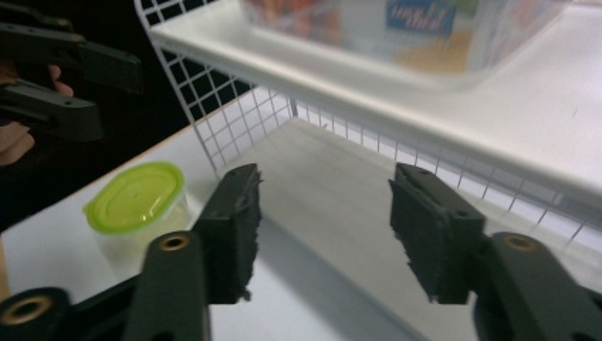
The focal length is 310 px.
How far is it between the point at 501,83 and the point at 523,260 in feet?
0.336

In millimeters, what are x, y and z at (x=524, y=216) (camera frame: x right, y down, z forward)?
(218, 45, 298)

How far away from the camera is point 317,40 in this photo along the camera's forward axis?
0.183m

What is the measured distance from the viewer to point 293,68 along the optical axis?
0.178 metres

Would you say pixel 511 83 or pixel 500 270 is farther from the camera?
pixel 511 83

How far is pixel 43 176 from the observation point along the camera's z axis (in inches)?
41.58

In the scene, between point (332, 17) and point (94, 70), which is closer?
point (332, 17)

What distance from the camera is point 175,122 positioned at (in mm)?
1223

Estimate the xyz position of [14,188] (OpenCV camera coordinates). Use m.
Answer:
(-0.949, 0.060, 1.019)

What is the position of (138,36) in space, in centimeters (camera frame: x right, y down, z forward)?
(-54.6, -45.1, 103.3)

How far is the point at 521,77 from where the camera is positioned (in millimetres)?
137

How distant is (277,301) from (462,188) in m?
0.232

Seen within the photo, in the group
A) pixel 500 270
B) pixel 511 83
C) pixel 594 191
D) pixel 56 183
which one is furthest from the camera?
pixel 56 183

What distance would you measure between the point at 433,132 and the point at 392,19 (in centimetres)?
5.6

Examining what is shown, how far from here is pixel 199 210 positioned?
1.274 ft

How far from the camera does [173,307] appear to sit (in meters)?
0.045

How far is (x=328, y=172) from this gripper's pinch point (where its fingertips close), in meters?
0.265

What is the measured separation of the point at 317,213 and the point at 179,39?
0.694 feet

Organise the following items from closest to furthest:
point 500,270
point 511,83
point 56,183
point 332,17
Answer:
point 500,270 < point 511,83 < point 332,17 < point 56,183

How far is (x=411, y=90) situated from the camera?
0.469 feet

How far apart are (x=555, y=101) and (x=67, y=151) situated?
1.314 meters

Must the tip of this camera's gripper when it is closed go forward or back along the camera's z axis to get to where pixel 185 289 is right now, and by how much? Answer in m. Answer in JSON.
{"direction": "back", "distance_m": 0.065}

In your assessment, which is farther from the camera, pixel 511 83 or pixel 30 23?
pixel 30 23

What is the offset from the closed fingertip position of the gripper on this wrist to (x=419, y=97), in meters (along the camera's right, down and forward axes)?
(0.044, -0.039, 0.025)

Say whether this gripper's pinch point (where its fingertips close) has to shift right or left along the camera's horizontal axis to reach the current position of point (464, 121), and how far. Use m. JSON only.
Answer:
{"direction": "right", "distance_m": 0.056}

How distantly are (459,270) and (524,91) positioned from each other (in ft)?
0.317

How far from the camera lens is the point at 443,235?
0.238 feet
